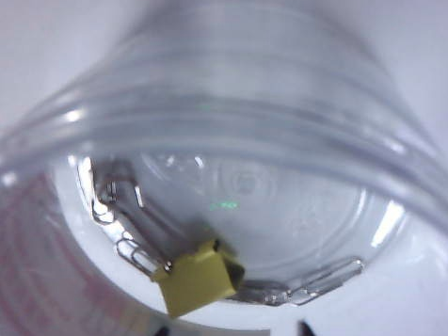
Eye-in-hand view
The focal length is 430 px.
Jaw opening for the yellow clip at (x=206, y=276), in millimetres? 17 mm
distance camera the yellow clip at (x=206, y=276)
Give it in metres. 0.133 m
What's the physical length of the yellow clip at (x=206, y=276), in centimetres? 2.5 cm
